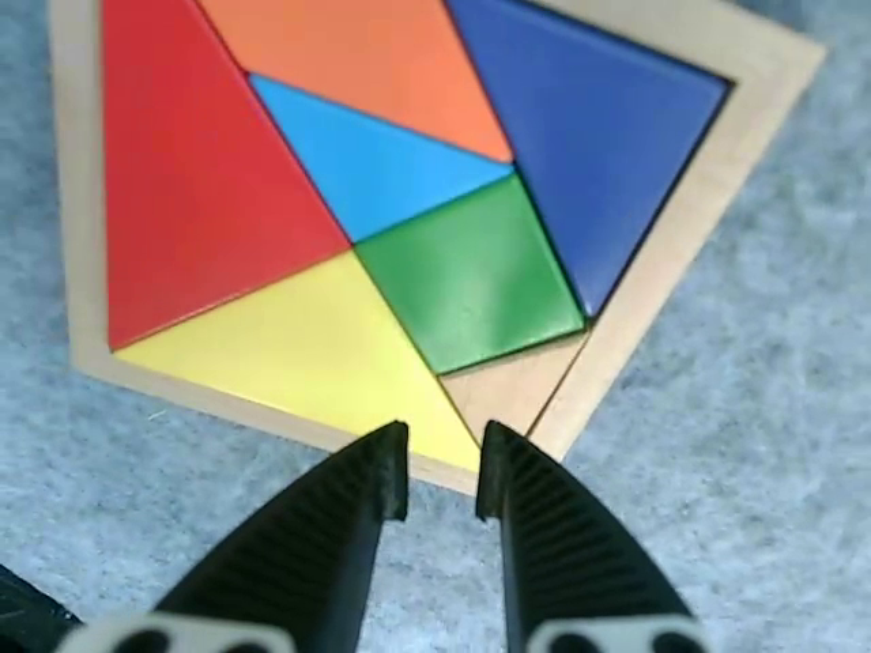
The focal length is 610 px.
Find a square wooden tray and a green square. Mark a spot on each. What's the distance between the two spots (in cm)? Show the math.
Square wooden tray: pixel (679, 225), depth ~ 11.3 cm
Green square: pixel (470, 279), depth ~ 12.3 cm
Difference in the image plane ~ 3.9 cm
Depth difference = 12.3 - 11.3 = 1.0 cm
Straight-line distance = sqrt(difference in the image plane**2 + depth difference**2) = sqrt(3.9**2 + 1.0**2) = 4.0 cm
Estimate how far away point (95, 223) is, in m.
0.127
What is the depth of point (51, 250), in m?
0.143
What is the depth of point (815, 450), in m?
0.149
